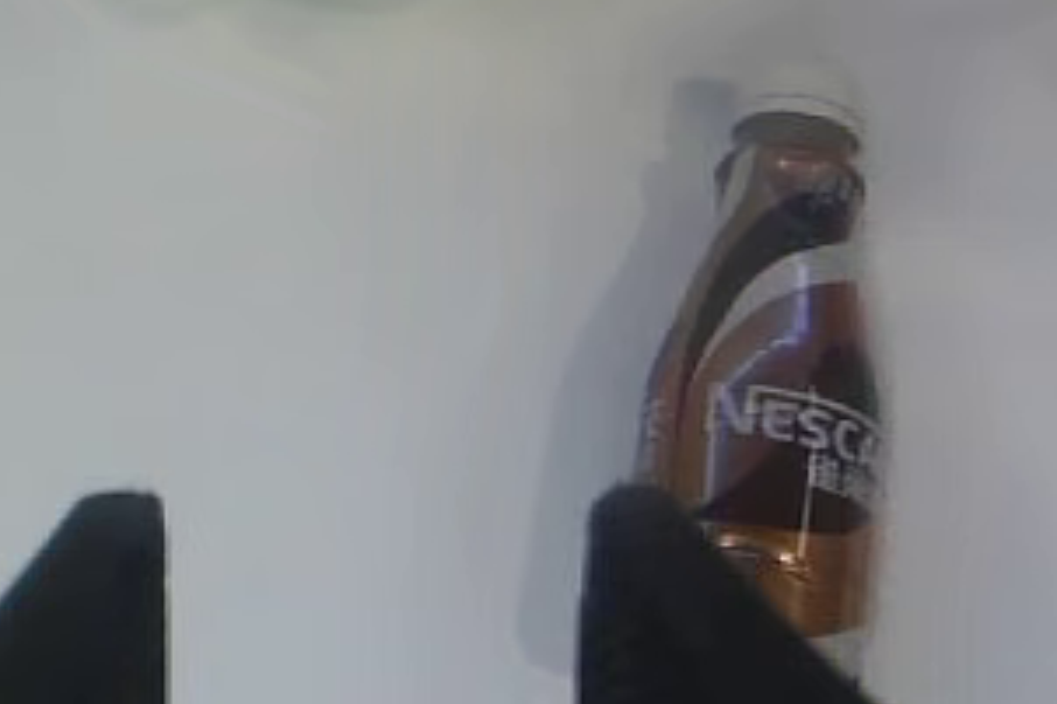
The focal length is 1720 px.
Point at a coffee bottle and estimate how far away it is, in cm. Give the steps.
Location: (761, 429)
Edges: (659, 355), (872, 374)
Size in the image = √((872 − 659)² + (374 − 355)²) = 214 px
Real size ≈ 5.0 cm
Depth = focal length × real size ÷ size in the image = 1720 × 5.0 ÷ 214 = 40.2 cm
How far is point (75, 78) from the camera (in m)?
0.51
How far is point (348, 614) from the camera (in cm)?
44.7
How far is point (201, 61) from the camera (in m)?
0.51
